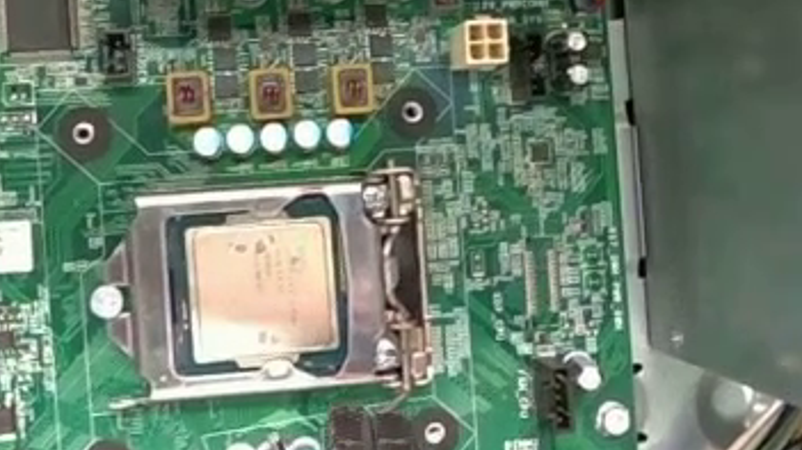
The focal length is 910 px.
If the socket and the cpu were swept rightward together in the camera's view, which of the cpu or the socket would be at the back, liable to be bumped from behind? the cpu
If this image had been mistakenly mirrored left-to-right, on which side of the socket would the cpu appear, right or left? right
